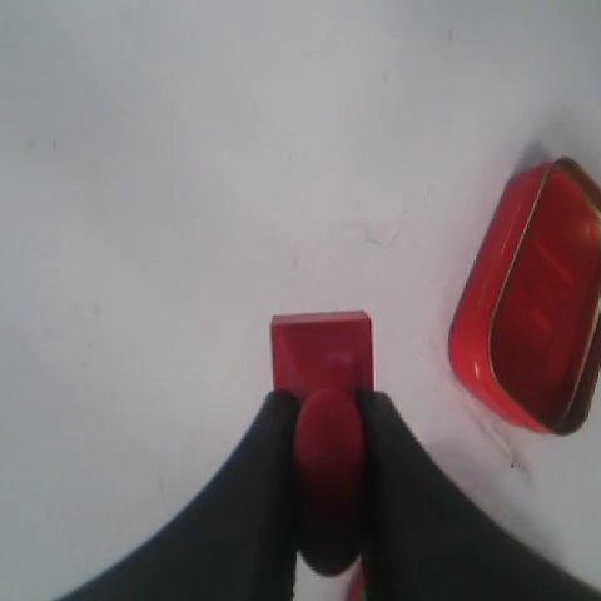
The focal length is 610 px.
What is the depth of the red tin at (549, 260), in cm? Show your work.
Real span ≈ 13.3 cm
Endpoints: (506, 418), (576, 164)
Span in the image = sqrt((576 - 506)^2 + (418 - 164)^2) = 263 px
Depth = focal length * real span / span in the image = 610 * 13.3 / 263 = 30.8 cm
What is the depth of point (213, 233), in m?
0.214
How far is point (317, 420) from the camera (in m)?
0.097
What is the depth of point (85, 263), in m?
0.189
